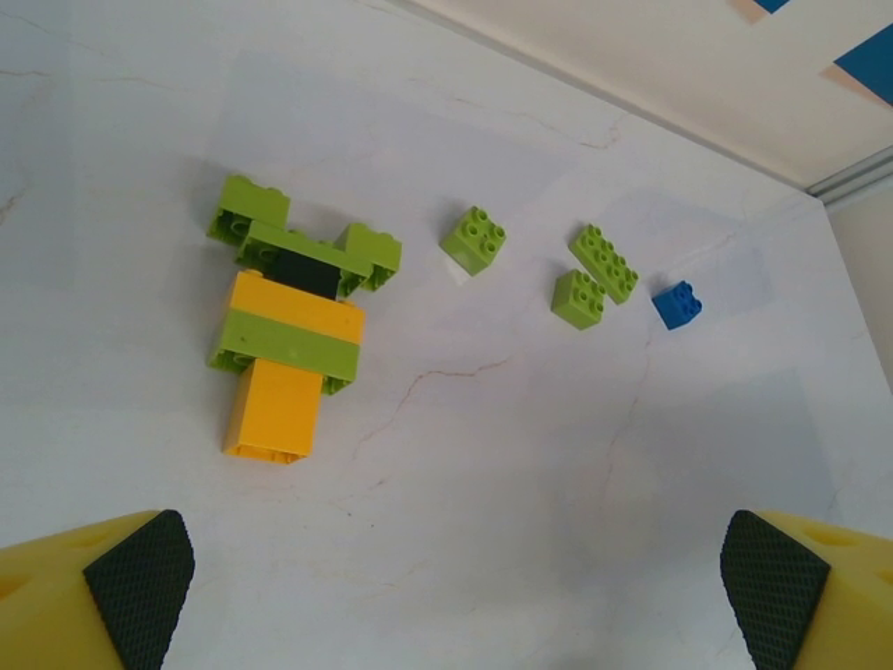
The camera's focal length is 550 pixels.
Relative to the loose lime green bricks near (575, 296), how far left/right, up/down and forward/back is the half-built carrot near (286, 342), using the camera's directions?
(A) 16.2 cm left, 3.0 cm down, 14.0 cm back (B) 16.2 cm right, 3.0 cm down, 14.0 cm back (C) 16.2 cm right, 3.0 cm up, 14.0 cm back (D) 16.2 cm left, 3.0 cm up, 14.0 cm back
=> A
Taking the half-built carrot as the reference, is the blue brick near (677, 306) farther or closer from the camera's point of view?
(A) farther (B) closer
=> A
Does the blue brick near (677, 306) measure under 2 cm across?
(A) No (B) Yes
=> A
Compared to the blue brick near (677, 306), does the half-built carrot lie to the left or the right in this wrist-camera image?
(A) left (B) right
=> A
